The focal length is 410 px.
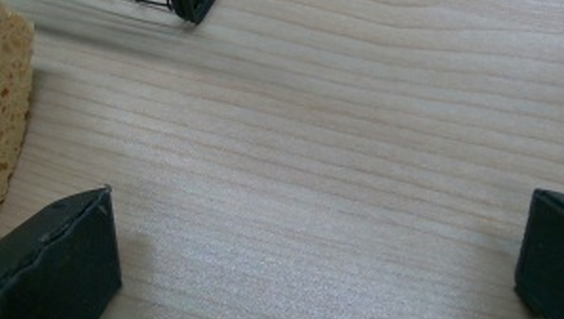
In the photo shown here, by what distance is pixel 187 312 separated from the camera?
9.4 cm

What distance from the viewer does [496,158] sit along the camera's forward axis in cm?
11.2

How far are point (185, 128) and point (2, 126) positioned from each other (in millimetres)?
46

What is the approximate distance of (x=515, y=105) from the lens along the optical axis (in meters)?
0.120

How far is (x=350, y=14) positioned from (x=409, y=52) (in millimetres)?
24

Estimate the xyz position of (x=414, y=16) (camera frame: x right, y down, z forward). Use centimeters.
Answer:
(4.3, -4.7, 13.6)

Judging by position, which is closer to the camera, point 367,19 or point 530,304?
point 530,304

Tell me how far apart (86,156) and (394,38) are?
3.87 inches

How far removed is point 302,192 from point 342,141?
0.74 inches

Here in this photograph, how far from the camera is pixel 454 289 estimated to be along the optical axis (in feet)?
0.316

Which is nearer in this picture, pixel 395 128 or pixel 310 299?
pixel 310 299

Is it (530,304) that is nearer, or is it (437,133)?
(530,304)

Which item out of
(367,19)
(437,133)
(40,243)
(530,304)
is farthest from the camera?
(367,19)

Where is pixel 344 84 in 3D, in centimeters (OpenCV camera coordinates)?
(1.9, -2.2, 12.3)

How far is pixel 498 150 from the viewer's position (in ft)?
0.370

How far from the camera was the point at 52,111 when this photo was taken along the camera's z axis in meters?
0.120

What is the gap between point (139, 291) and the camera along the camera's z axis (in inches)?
3.81

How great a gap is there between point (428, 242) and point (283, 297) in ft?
0.125

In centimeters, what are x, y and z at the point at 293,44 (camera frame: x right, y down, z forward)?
(0.4, -3.6, 13.1)

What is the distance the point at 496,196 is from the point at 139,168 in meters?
0.095

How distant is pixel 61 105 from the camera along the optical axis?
0.121m

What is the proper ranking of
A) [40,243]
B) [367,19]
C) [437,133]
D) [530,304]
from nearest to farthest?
[40,243] < [530,304] < [437,133] < [367,19]

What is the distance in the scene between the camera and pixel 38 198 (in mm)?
108
